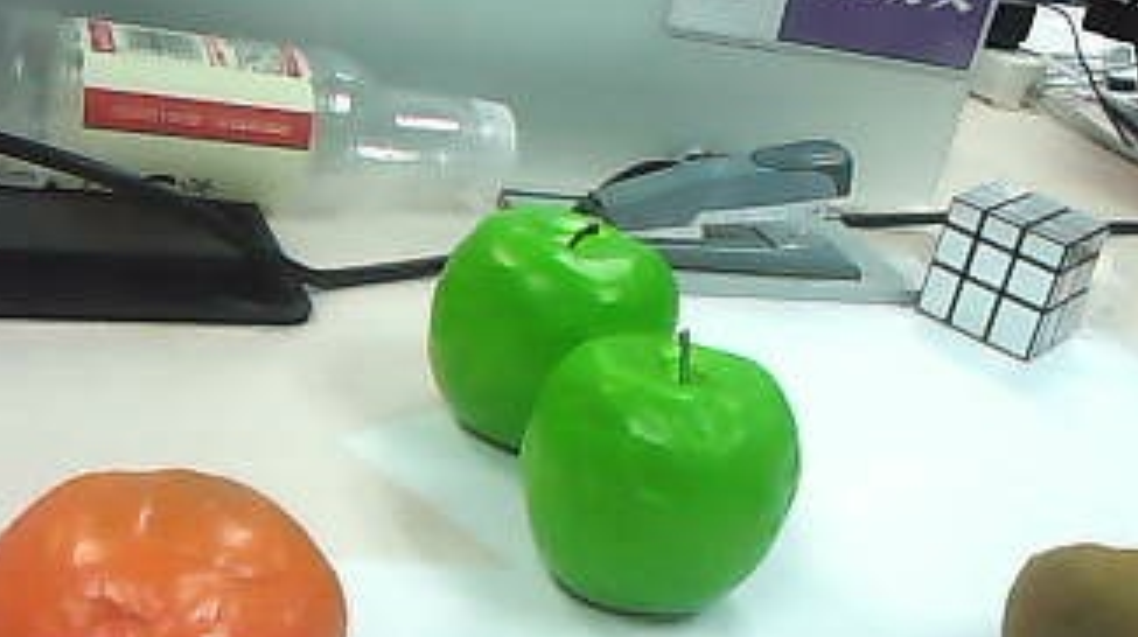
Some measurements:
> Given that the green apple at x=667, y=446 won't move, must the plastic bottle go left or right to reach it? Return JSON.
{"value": "right"}
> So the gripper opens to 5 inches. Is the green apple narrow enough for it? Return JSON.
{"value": true}
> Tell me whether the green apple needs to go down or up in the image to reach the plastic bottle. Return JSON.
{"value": "up"}
